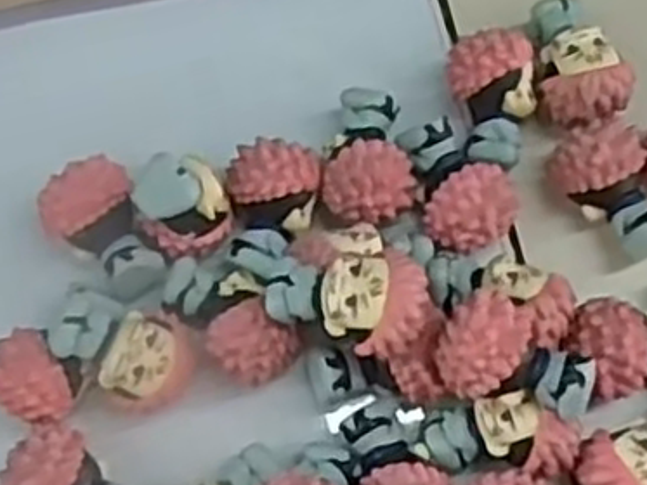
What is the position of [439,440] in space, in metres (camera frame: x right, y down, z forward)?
(0.023, 0.038, 0.221)

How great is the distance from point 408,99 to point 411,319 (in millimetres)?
63

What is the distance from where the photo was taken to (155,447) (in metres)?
0.23

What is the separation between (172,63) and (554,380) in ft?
0.37

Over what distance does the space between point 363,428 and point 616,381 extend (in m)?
0.05

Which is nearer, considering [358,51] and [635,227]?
[635,227]

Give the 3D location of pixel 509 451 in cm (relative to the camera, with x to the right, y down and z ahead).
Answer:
(3.5, 4.0, 21.7)

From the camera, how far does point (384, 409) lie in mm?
225

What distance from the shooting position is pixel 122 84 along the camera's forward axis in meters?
0.25

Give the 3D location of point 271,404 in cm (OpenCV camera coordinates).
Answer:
(-1.1, 3.3, 23.5)

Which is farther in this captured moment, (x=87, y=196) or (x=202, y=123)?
(x=202, y=123)

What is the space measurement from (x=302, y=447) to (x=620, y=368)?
0.06 m

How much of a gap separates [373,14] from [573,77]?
51 mm

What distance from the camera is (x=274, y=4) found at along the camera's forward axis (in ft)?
0.85

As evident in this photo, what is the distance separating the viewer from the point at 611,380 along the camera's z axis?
0.22 m

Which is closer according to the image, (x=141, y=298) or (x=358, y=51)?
(x=141, y=298)

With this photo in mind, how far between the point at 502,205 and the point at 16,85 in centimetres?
10.9

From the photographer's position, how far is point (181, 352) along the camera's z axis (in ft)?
0.73

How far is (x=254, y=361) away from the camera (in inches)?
8.64

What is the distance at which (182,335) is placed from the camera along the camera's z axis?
0.22 meters

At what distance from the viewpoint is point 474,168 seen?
230mm
